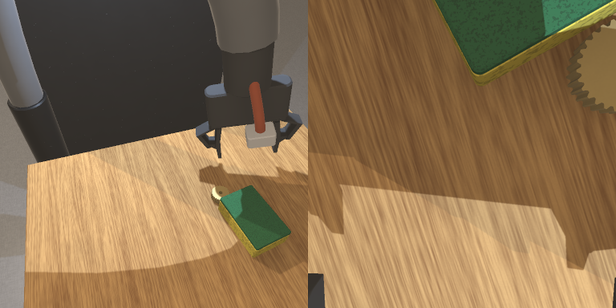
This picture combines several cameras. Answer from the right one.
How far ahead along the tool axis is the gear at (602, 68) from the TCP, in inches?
I'd say 0.6 in.
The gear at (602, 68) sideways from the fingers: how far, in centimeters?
I'd say 4.5 cm to the right.
